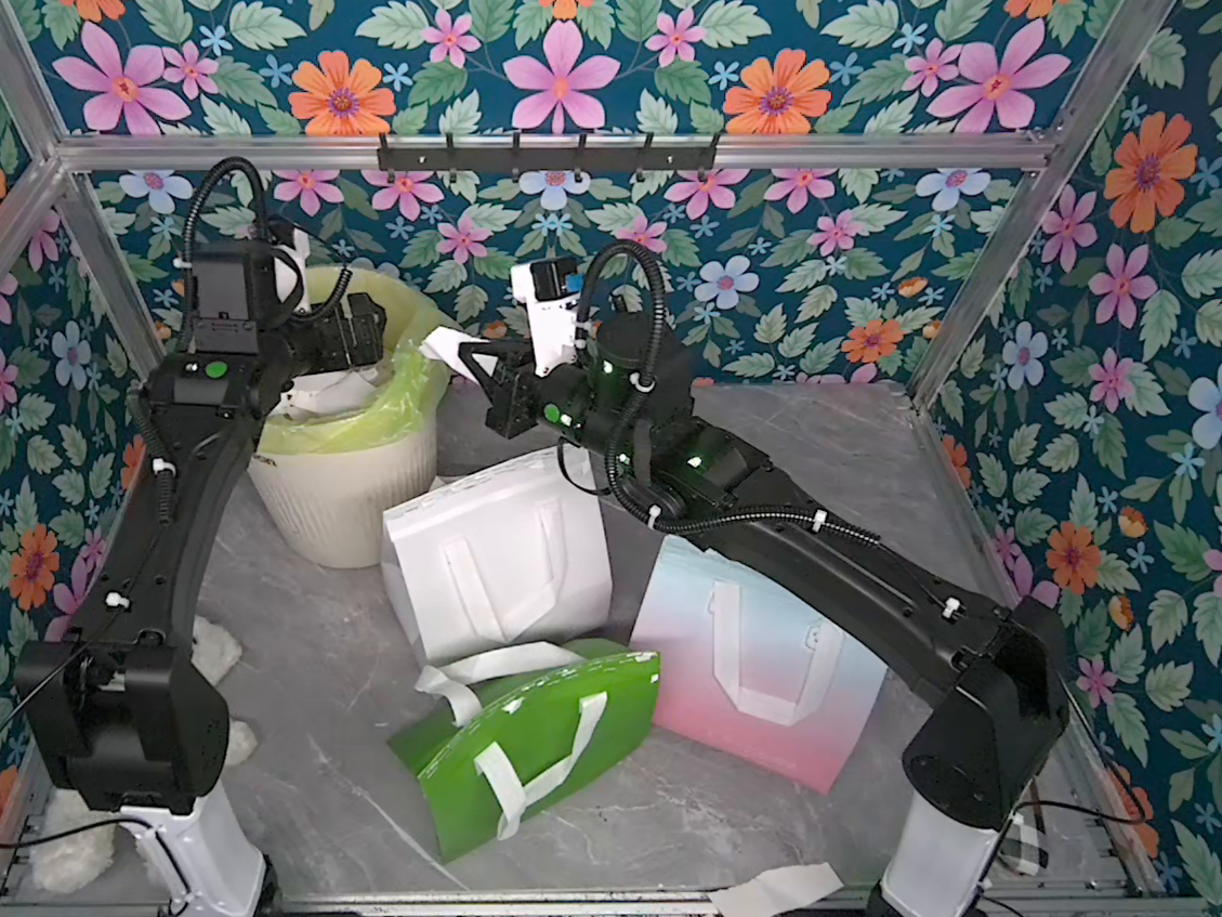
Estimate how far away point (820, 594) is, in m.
0.520
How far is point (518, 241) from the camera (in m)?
1.074
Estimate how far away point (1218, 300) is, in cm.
76.4
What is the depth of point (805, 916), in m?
0.772
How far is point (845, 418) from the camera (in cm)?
120.3
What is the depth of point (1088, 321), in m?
0.930
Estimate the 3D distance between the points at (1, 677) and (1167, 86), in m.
1.409
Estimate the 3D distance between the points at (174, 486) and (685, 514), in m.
0.353
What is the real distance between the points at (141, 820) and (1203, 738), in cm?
97.4
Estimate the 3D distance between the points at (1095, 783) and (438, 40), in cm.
111.7
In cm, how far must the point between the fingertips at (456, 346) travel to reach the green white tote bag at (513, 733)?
34.5
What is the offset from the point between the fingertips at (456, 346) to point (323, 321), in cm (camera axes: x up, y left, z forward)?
2.4, 12.2, 0.2
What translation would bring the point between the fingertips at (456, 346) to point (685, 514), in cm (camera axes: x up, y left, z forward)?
-14.3, -17.6, -14.6
